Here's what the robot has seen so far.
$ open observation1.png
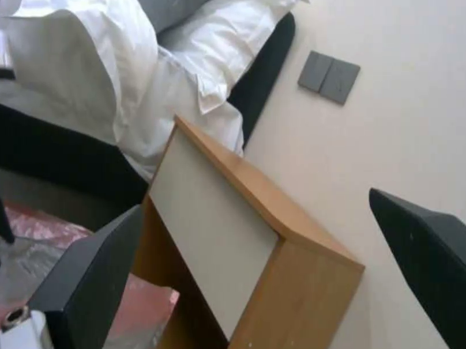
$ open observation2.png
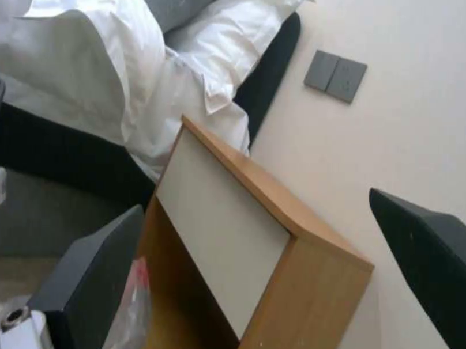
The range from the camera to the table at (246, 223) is 18.3 inches.
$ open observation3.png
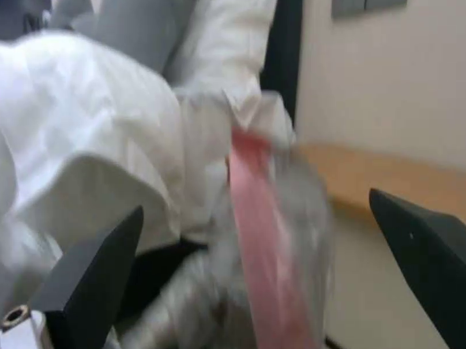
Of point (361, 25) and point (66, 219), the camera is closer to point (66, 219).
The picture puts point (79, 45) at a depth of 15.3 inches.
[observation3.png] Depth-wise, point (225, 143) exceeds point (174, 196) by 7.2 inches.
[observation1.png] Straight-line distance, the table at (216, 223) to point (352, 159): 15.6 inches.
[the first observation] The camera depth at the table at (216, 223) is 19.8 inches.
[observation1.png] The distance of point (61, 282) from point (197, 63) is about 30.8 inches.
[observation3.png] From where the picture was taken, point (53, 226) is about 14.9 inches away.
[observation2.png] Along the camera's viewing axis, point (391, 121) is 26.3 inches out.
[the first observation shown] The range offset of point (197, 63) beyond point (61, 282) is 28.9 inches.
